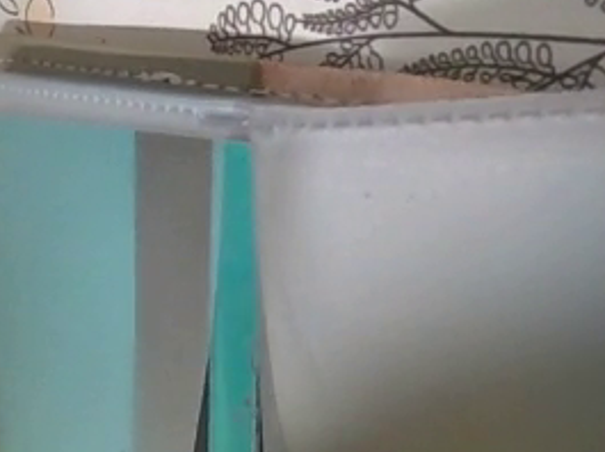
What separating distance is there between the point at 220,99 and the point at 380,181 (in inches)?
0.80

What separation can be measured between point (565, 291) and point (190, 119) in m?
0.042

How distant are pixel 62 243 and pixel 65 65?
23mm

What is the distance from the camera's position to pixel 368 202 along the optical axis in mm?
83

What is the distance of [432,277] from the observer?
0.080m

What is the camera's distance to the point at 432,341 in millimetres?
81

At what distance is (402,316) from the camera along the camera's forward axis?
8.2 cm

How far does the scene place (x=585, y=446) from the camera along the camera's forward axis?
0.242 ft

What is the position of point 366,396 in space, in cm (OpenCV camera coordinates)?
(0.6, 1.6, 8.6)

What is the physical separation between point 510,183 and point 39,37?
77 millimetres

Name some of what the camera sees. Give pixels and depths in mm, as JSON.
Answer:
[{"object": "raised pale grey page", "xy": [599, 380], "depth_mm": 73}, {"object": "flat teal card", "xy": [53, 354], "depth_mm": 114}]

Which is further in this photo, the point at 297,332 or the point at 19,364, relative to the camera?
the point at 19,364

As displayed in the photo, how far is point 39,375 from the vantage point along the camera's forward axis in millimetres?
117

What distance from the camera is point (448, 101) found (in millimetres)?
79

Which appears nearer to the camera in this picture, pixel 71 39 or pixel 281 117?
pixel 281 117

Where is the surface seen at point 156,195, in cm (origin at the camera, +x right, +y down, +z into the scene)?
(-1.6, -0.3, 9.9)

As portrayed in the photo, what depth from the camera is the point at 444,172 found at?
7.9 centimetres
